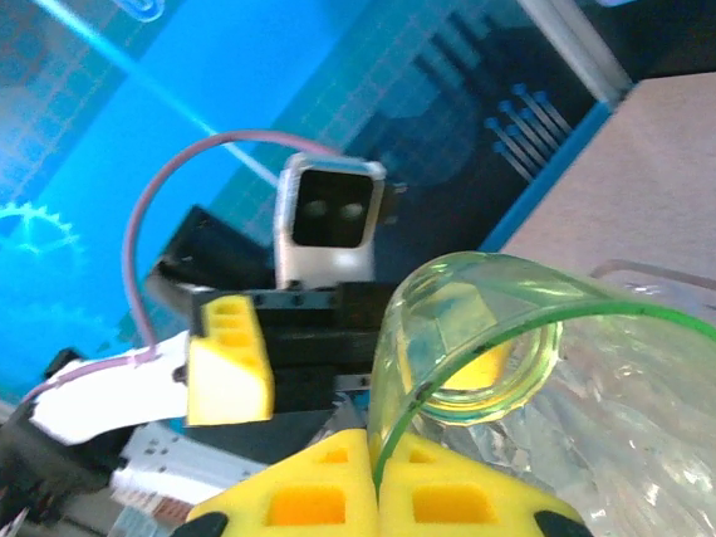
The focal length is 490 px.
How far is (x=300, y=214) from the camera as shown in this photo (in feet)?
0.80

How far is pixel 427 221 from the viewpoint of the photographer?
0.86m

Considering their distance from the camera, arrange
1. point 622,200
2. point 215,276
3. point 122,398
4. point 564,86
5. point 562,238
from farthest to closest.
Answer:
point 564,86
point 562,238
point 622,200
point 122,398
point 215,276

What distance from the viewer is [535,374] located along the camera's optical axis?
0.16 m

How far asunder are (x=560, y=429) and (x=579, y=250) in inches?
22.65

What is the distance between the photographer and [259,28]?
71.2 cm

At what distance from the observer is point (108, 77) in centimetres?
68.6

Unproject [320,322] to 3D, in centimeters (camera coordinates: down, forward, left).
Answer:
(2.9, 26.7, 2.0)

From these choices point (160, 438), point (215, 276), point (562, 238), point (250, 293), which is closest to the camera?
point (250, 293)

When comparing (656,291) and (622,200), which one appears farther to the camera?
(622,200)

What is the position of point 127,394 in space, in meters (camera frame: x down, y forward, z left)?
(0.105, 0.411, 0.192)

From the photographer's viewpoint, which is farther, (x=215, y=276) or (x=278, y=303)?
(x=215, y=276)

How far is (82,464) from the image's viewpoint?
1.507 feet

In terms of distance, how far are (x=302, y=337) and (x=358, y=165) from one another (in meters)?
0.09

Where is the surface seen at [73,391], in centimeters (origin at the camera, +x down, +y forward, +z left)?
(10.8, 43.2, 24.9)

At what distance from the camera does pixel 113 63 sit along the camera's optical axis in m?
0.68

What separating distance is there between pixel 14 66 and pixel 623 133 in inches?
34.31

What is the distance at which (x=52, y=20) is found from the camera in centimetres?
65.3

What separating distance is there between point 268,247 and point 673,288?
0.56 m

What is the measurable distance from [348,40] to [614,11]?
0.40 metres

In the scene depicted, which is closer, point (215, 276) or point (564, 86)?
point (215, 276)

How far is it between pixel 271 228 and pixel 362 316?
557 millimetres

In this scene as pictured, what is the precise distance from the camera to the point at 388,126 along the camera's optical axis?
795 millimetres
